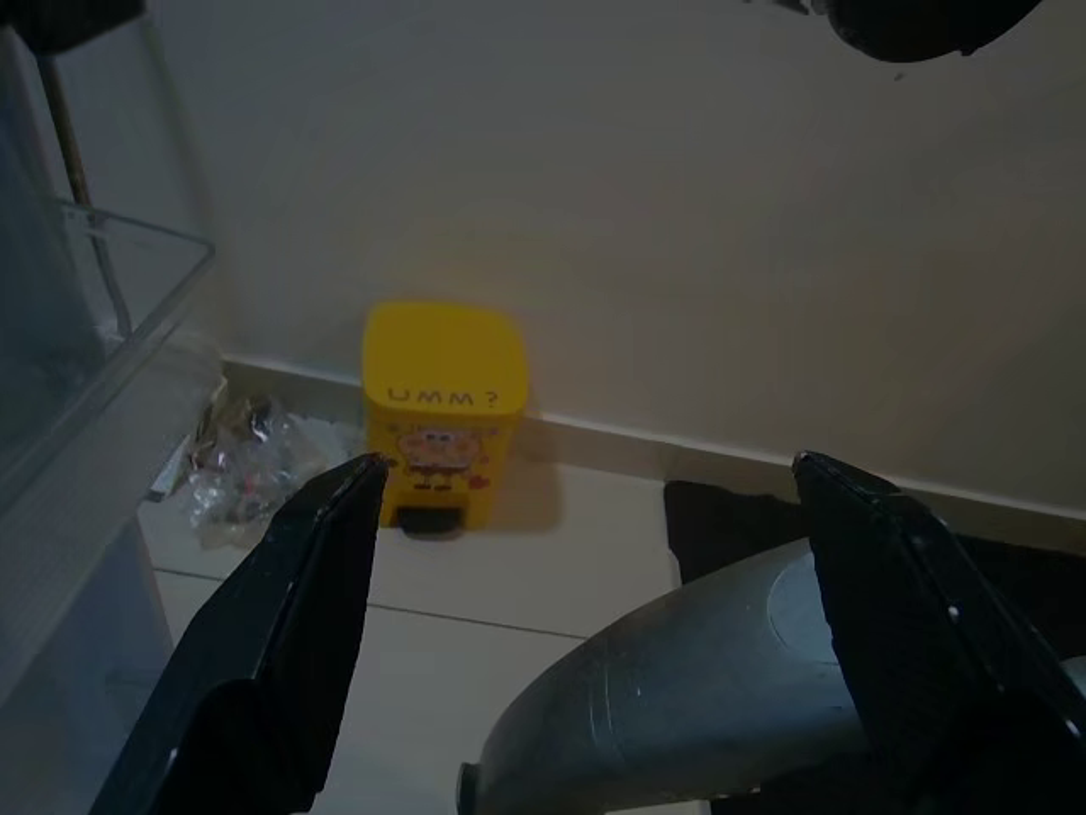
Width across the little yellow bin, please. Use centimetres. About 19.4 cm, judging by the image.
How far into the scene is the little yellow bin, counting from the camera, in centimetres? Somewhere near 93.2 cm.
Estimate the physical length of the little yellow bin from the picture. Use centimetres. Roughly 34.0 cm at its longest.
